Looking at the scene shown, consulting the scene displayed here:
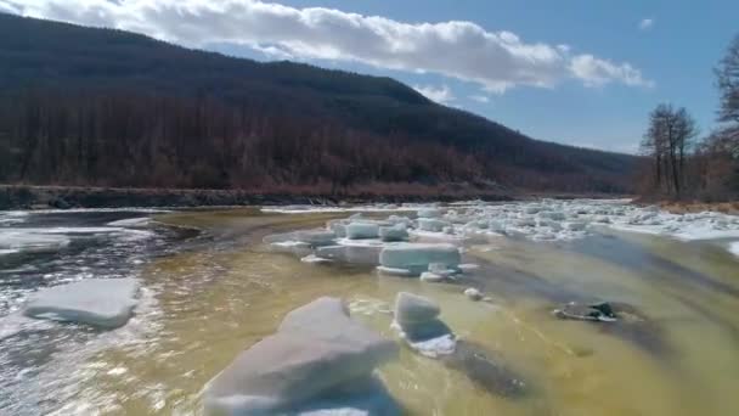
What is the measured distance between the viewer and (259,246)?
15508mm

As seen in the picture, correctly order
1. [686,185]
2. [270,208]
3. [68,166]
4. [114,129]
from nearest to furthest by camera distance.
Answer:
[270,208]
[686,185]
[68,166]
[114,129]

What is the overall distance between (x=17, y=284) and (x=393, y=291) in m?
7.12

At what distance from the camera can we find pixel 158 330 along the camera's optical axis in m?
6.61

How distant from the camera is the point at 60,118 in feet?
218

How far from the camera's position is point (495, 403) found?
15.2 ft

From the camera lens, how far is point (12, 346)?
19.4ft

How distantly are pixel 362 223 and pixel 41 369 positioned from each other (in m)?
12.9

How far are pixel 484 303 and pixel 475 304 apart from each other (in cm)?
21

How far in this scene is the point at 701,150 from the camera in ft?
138

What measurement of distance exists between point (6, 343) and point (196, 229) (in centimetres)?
1583

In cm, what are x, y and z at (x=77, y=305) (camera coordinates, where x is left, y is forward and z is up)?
(436, 731, -146)

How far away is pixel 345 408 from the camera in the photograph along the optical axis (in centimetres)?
397

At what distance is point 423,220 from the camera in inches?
811

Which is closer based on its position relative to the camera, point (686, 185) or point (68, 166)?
point (686, 185)

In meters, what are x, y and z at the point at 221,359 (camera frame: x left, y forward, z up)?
(1.67, 5.55, -1.71)

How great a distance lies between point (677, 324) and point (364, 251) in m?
8.45

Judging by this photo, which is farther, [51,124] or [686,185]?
[51,124]

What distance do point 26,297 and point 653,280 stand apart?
12403 mm

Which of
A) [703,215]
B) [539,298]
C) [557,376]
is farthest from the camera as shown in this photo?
[703,215]

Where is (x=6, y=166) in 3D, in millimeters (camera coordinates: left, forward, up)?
(40226, 54375, 4649)

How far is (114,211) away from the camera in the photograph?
3491 centimetres

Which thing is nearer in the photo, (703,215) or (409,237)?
(409,237)
